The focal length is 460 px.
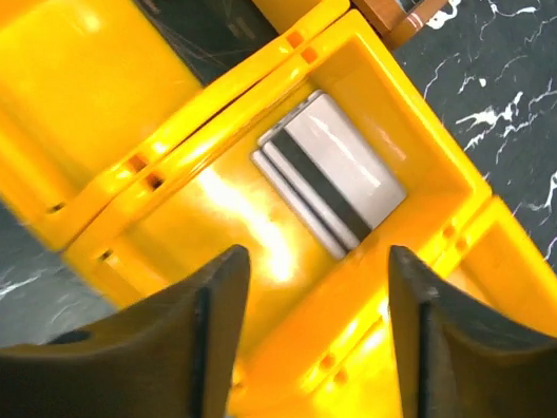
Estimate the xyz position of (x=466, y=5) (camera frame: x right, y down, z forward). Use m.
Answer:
(0.136, -0.147, 0.313)

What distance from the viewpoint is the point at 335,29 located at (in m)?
0.209

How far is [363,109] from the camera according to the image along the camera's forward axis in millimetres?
256

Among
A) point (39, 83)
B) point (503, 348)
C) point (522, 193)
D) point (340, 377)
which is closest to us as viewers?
point (503, 348)

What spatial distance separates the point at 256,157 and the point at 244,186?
19 mm

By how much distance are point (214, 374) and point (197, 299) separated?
2.4 cm

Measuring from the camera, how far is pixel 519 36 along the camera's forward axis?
32.2 cm

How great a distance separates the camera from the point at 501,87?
0.318m

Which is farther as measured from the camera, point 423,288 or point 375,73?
point 375,73

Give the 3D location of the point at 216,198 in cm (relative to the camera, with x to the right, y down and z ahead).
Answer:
(-3.5, -0.6, 27.6)

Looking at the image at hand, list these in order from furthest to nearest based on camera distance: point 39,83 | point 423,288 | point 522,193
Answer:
point 522,193
point 39,83
point 423,288

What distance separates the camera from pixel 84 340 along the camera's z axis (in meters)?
0.078

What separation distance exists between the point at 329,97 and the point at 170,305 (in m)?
0.208

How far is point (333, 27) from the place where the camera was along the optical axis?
20.9 cm

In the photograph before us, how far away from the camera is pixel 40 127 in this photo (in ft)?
0.843

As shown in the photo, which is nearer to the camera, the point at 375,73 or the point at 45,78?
the point at 375,73

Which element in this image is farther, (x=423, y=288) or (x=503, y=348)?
(x=423, y=288)

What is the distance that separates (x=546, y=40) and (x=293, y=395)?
1.039 ft

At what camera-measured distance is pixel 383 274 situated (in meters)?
0.223

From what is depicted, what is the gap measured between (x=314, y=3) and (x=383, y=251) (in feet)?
0.432

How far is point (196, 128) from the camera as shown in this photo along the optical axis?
0.652 feet

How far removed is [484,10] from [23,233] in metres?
0.330

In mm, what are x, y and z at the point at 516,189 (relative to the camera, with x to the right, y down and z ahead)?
(178, -14, 321)
